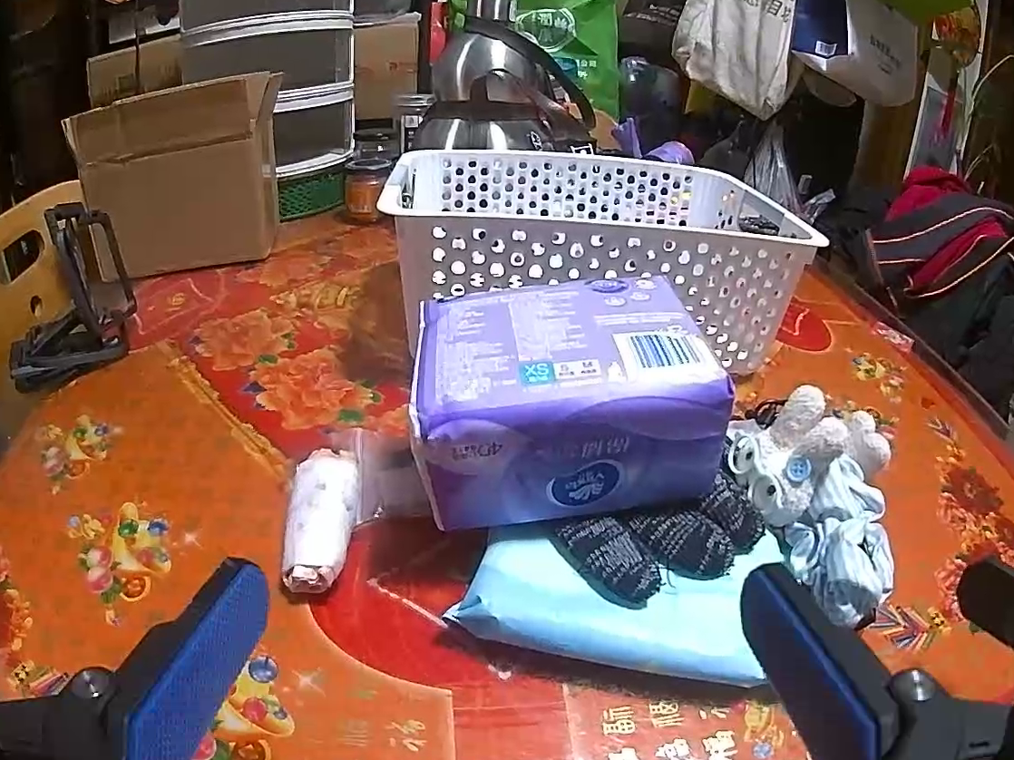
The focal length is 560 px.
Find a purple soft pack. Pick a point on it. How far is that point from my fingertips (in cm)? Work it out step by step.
Where the fingertips would meet: pixel (502, 548), depth: about 13.1 cm
Purple soft pack: pixel (576, 398), depth: about 19.5 cm
Ahead = object depth - fingertip depth = 19.5 - 13.1 = 6.4 cm
Right of the fingertips: about 2.6 cm
Down from the fingertips: about -3.6 cm
Straight-line distance = sqrt(ahead^2 + right^2 + down^2) = sqrt(6.4^2 + 2.6^2 + (-3.6)^2) = 7.8 cm
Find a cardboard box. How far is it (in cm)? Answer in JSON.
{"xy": [179, 165], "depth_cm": 45.3}
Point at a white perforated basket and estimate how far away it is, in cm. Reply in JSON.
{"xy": [481, 219], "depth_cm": 30.3}
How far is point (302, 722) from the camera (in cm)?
18.9
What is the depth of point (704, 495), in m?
0.23
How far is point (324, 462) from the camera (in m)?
0.27
